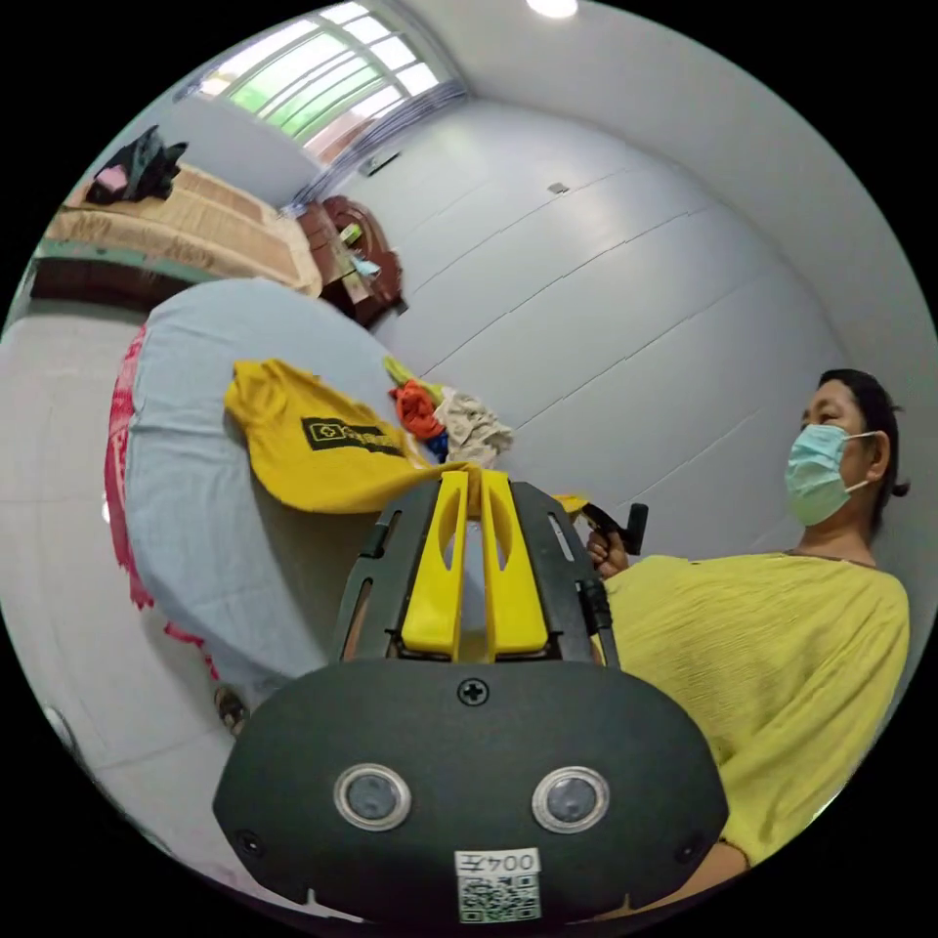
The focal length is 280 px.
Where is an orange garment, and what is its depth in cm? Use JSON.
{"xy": [415, 408], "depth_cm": 99.0}
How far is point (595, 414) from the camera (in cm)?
119.5
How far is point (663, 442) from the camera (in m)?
1.089
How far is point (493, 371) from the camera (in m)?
1.347
